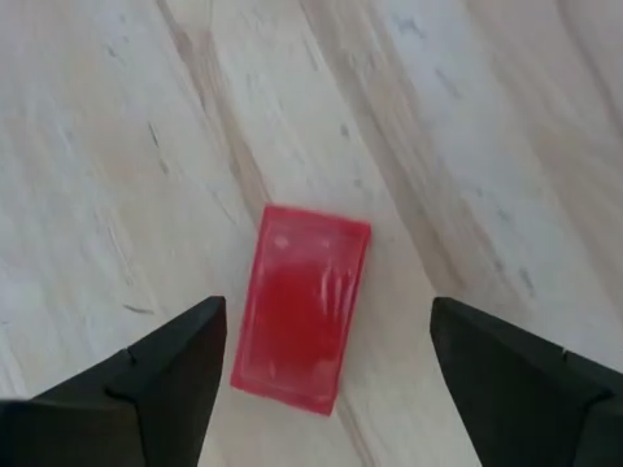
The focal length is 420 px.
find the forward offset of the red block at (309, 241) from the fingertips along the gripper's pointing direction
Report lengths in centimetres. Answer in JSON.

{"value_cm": 2.5}

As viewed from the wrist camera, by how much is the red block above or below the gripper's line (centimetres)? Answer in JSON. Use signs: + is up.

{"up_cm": 1.0}

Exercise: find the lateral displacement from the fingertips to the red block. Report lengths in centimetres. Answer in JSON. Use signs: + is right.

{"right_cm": -0.4}

